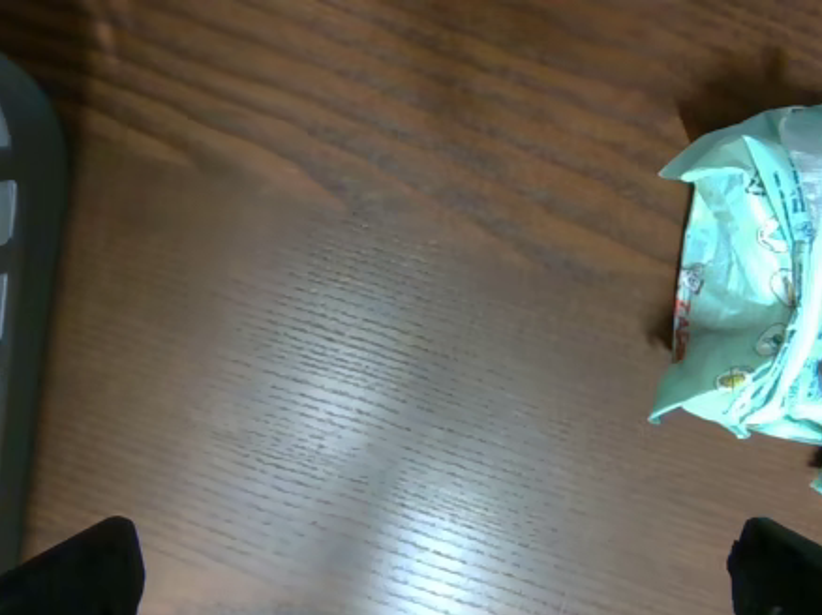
How far is the teal packet at column 785, row 171 displaced sideways from the gripper fingers in mm? Answer: Roughly 107 millimeters to the right for the teal packet at column 785, row 171.
The teal packet at column 785, row 171 is how far from the camera in mm? Answer: Its depth is about 182 millimeters.
What vertical jog, in the gripper's frame, puts the fingertips in line with the teal packet at column 785, row 171 in mm? Answer: Should be 37 millimeters up.
